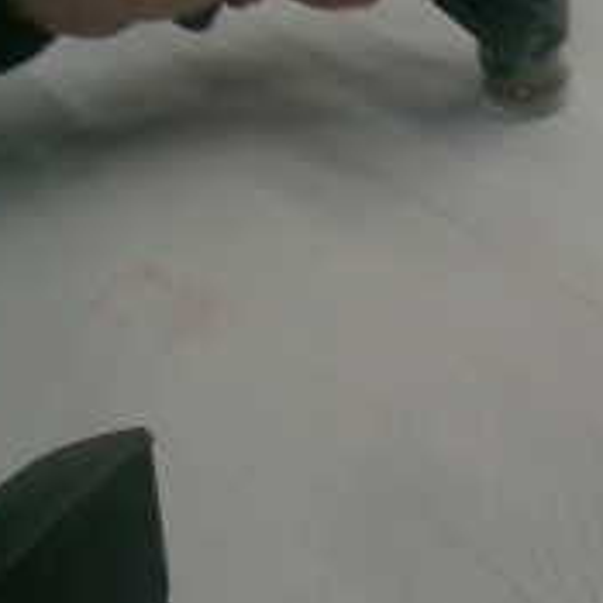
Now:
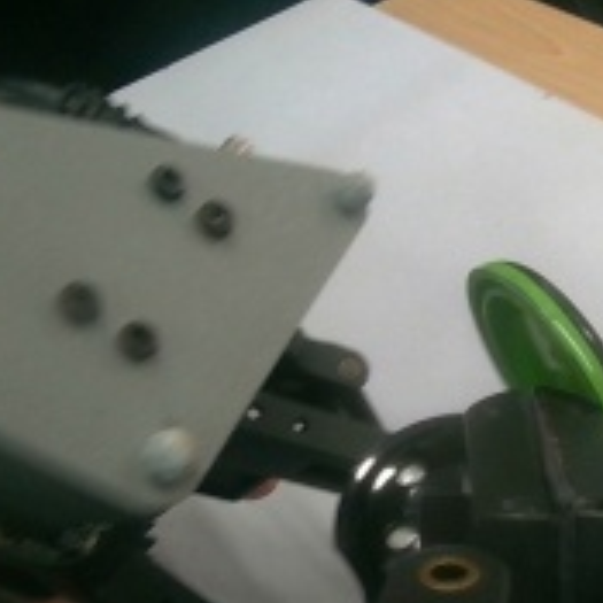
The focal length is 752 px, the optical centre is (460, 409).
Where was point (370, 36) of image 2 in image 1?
out of view
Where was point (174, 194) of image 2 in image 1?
out of view
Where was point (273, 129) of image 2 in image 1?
out of view
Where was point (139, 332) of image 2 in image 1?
out of view
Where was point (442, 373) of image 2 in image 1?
out of view
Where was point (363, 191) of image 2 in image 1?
out of view
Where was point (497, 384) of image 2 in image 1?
out of view
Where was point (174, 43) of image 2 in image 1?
out of view
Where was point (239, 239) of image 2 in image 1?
out of view
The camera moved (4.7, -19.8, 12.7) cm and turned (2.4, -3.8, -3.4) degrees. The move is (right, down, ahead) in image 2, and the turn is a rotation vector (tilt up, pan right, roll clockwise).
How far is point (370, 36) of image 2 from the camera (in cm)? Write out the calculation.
Match in image 1: out of view, so can't triangulate
Estimated depth ≈ 42.7 cm
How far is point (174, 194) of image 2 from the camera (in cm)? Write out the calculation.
Match in image 1: out of view, so can't triangulate
Estimated depth ≈ 7.5 cm
